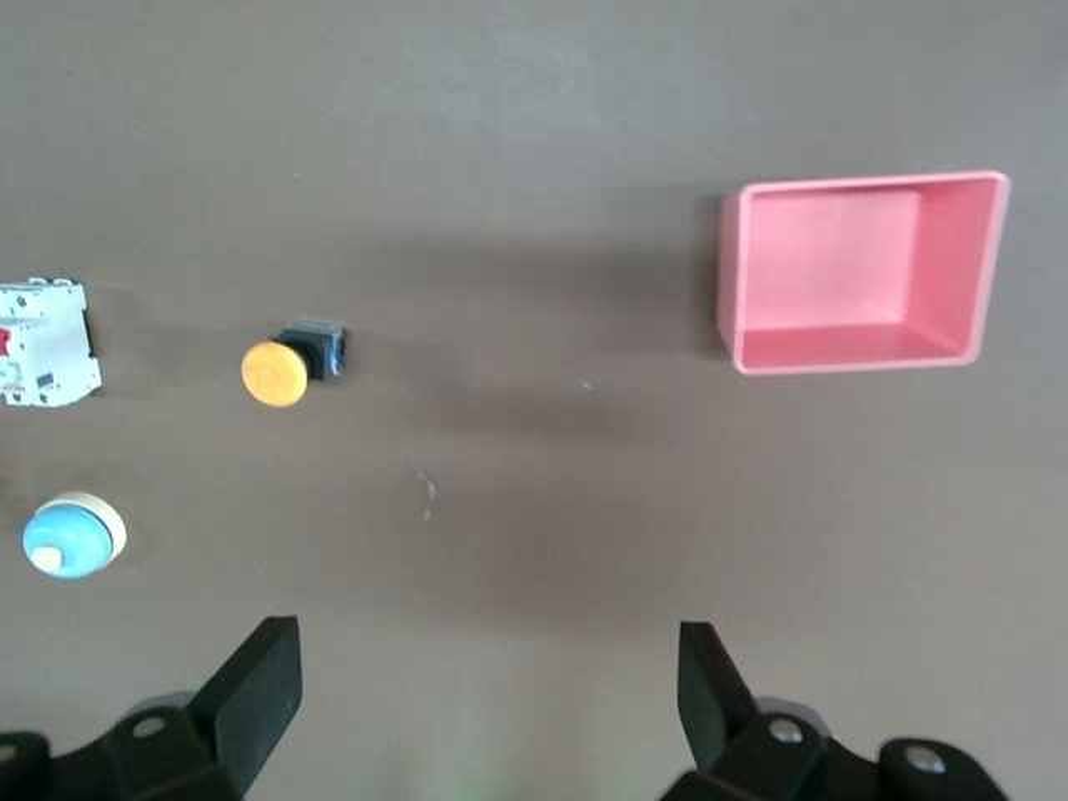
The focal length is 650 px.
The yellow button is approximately 0.040 m in width.
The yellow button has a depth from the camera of 0.380 m.
